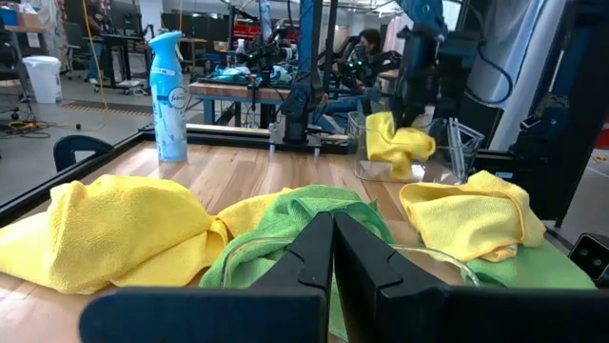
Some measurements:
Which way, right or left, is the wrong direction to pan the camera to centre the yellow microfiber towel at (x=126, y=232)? right
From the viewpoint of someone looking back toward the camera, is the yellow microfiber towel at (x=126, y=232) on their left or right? right
